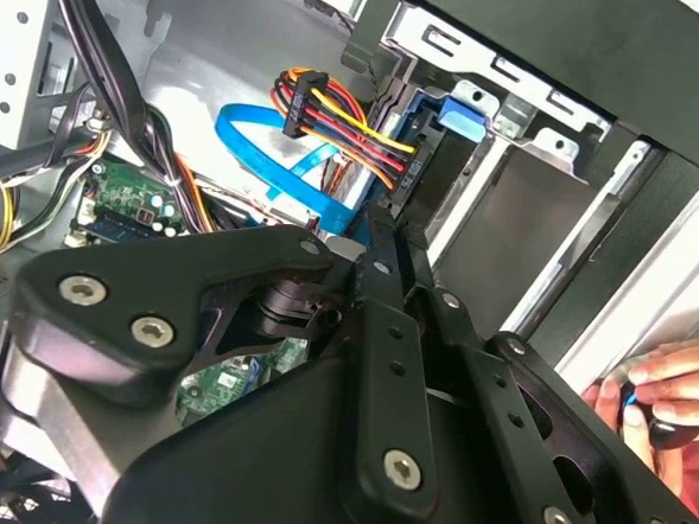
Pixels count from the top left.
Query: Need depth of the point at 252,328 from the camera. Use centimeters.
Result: I'd estimate 11.1 cm.
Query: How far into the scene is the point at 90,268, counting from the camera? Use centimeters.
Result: The camera is 7.4 cm from the point at 90,268.
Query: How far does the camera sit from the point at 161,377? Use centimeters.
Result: The depth is 6.6 cm.
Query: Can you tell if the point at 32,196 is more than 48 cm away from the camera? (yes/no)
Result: No
